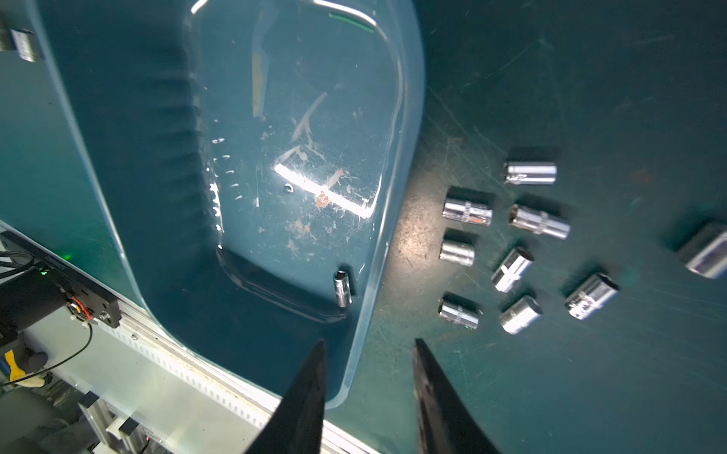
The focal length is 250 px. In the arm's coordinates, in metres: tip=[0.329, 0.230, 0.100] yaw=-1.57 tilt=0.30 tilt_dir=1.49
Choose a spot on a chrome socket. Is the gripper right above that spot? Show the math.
Chrome socket: pixel (531, 220)
Where the gripper would land: (403, 241)
Offset right in the picture ≈ 0.067 m
Offset up in the picture ≈ 0.030 m
Picture right, in the arm's axes = (cos(yaw), sin(yaw)) = (cos(-1.57), sin(-1.57)) = (0.001, -1.000)
Picture up, in the arm's axes = (-sin(yaw), cos(yaw)) = (1.000, 0.001)
Move = offset right × picture right + offset up × picture up = 0.067 × (0.001, -1.000) + 0.030 × (1.000, 0.001) = (0.030, -0.067) m
Goal = tip + move = (0.329, 0.230) + (0.030, -0.067) = (0.359, 0.163) m
Distance to move = √(0.030² + (-0.067)²) = 0.073 m
Lined up (within 0.02 m)? 0.073 ≥ 0.02, so no
